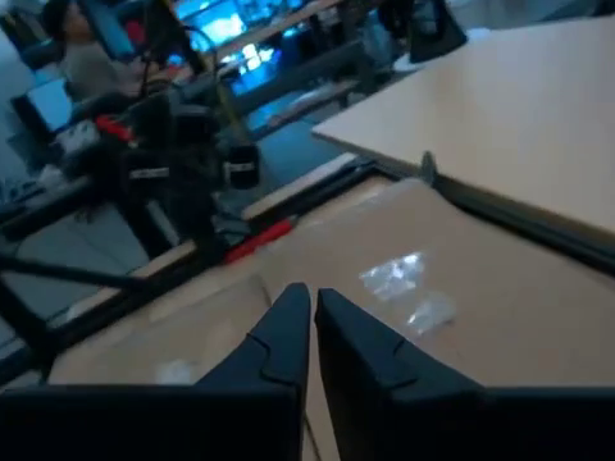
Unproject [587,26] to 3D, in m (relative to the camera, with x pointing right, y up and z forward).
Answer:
(0.704, 0.517, 1.104)

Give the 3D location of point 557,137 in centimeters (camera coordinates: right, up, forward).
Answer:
(40.8, 15.2, 71.1)

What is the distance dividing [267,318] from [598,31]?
128.8cm

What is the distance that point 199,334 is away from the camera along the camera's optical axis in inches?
24.79

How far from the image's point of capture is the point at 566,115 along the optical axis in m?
0.761

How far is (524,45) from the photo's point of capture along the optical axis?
3.850 ft

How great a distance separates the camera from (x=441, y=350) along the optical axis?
44.6cm

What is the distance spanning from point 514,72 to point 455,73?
0.648ft

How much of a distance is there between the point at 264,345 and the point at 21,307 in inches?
32.32

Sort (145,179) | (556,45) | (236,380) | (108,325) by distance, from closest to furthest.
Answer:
(236,380), (145,179), (108,325), (556,45)

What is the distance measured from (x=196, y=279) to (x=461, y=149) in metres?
0.563

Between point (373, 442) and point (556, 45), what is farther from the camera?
point (556, 45)

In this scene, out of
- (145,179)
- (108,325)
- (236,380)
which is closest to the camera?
(236,380)

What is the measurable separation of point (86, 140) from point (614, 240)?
110.5 cm

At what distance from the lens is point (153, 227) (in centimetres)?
107.8

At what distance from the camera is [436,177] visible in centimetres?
75.4

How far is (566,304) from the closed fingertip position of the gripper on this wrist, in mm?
421

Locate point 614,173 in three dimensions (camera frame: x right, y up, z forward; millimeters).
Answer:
(407, 76, 584)

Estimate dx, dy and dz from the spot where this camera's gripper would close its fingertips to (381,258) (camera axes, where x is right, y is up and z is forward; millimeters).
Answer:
(103, -21, 506)

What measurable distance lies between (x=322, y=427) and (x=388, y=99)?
3.368 ft

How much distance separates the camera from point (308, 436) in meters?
0.418

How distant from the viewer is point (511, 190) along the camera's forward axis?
637mm

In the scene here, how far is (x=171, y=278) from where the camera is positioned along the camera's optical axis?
79.4 cm

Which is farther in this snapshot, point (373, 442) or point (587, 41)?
point (587, 41)

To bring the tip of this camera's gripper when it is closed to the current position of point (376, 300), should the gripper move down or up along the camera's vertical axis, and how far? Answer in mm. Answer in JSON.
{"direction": "down", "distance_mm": 71}

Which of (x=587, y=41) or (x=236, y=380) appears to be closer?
(x=236, y=380)

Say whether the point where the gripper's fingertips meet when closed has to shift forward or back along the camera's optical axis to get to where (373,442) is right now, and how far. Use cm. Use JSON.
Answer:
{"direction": "back", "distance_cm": 4.3}
